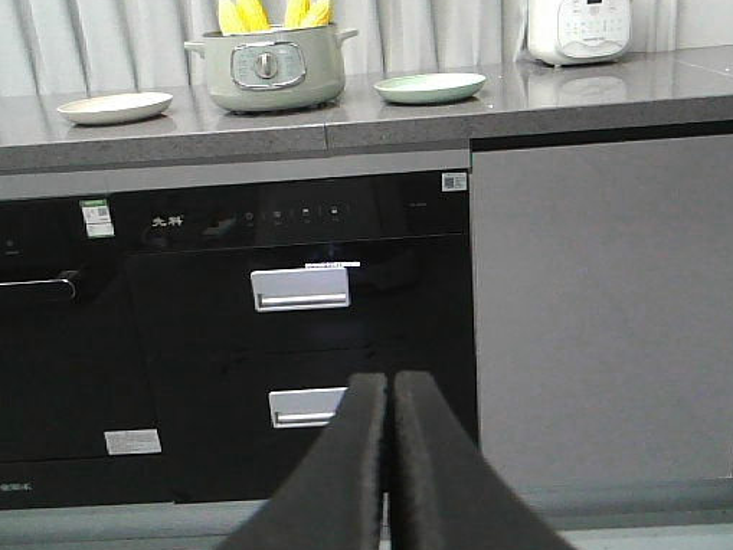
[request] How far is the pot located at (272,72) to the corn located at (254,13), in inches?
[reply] The distance is about 8.6 in.
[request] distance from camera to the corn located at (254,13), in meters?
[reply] I'd estimate 1.299 m.
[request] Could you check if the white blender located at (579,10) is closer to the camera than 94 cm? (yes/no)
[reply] no
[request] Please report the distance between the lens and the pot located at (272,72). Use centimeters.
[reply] That's 115.1 cm.
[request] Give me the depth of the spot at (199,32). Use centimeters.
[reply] That's 166.5 cm.
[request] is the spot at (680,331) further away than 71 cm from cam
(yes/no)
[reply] yes
